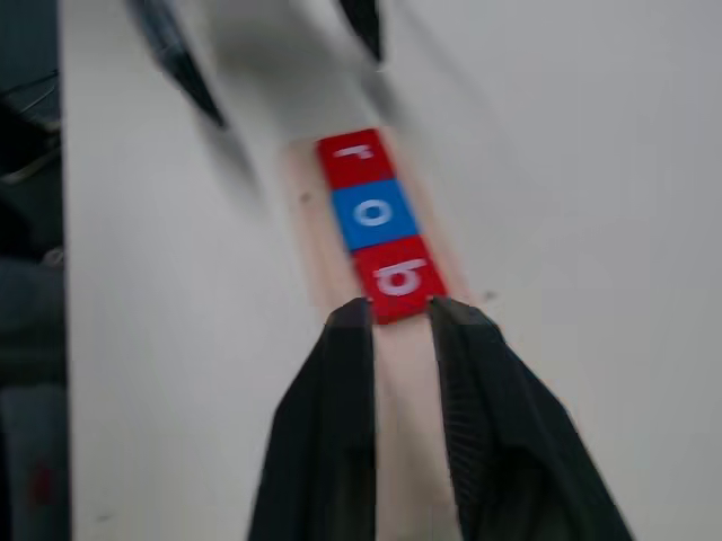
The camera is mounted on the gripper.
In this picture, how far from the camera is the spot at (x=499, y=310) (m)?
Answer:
0.171 m.
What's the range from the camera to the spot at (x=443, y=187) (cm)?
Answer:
19.8 cm.
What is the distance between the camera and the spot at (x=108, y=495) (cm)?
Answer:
14.3 cm.
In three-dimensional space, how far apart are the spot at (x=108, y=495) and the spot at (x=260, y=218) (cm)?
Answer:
11.5 cm.
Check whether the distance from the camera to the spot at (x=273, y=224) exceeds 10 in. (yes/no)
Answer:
No.
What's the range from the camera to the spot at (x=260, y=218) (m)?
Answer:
0.193 m.
